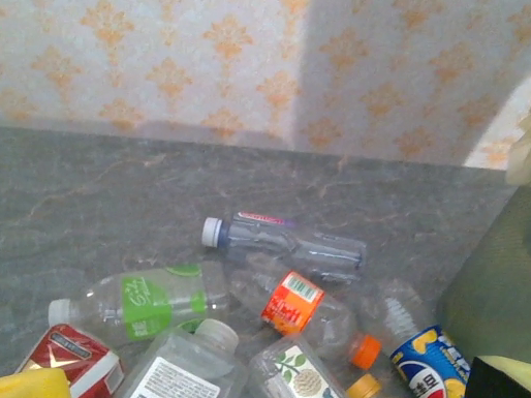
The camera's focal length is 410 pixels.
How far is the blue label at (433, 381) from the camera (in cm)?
36.3
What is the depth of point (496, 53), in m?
0.507
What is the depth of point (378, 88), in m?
0.541
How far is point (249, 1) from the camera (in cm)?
45.7
